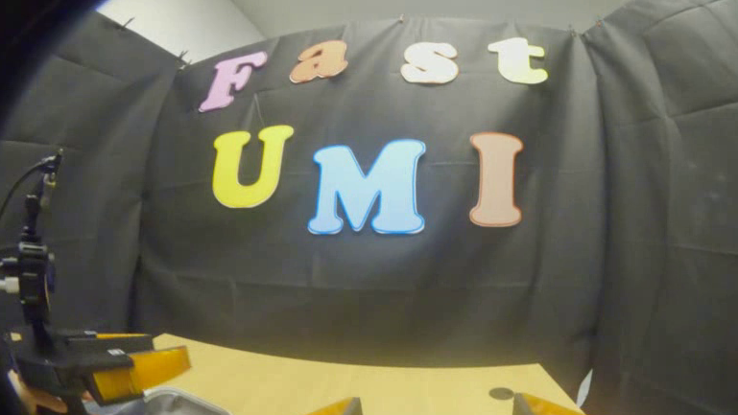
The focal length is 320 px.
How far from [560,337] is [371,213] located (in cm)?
68.8

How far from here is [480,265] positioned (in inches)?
30.35

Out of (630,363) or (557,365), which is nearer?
(630,363)

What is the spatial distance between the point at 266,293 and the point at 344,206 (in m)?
0.398

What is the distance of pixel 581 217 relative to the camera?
0.717m

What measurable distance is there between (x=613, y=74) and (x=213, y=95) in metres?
1.534

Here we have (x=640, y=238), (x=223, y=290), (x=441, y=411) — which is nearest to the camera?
(x=441, y=411)

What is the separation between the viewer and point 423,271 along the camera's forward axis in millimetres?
804

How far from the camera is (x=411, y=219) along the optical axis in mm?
843

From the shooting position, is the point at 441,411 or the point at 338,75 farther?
the point at 338,75

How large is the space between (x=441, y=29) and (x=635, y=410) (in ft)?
5.138

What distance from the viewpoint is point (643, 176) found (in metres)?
0.578

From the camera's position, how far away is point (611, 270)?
0.643 metres

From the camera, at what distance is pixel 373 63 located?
998 mm

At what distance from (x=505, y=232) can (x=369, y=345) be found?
533mm

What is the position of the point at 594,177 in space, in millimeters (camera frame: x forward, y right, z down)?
(726, 648, -132)

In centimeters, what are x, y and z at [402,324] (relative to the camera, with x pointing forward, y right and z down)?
(78.8, 8.5, 36.5)

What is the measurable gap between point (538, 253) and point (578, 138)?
0.437m

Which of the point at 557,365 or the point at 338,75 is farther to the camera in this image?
the point at 338,75

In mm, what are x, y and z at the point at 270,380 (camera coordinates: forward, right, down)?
(586, -260, 435)

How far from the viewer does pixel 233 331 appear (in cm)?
91.2

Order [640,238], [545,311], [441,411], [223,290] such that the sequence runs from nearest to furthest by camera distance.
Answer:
[441,411] < [640,238] < [545,311] < [223,290]

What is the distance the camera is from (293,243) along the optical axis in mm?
917
